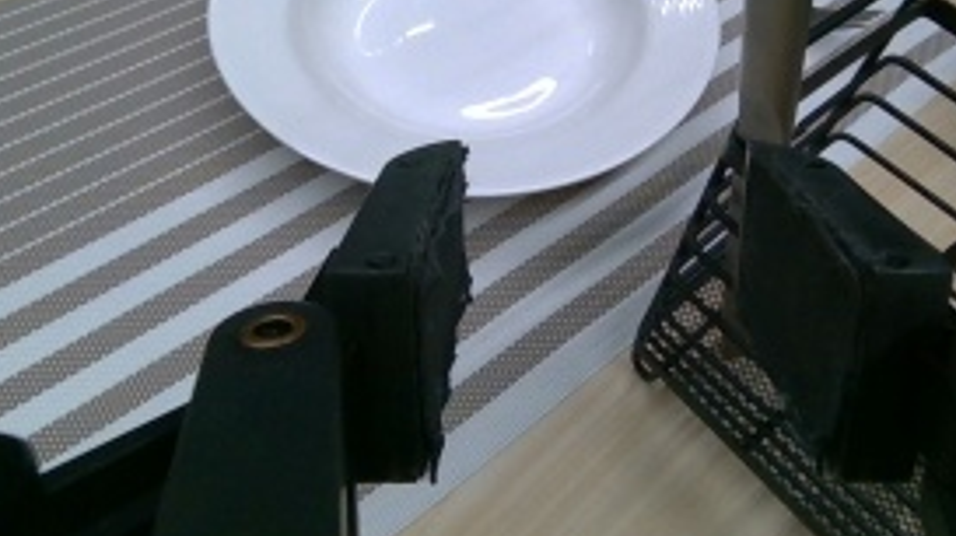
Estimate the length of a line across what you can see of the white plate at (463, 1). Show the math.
Real size ≈ 20.4 cm
Edge pixels: (211, 24), (716, 24)
Size in the image = 716 - 211 = 505 px
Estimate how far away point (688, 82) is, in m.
0.300
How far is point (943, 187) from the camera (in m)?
0.323
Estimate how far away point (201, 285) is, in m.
0.268
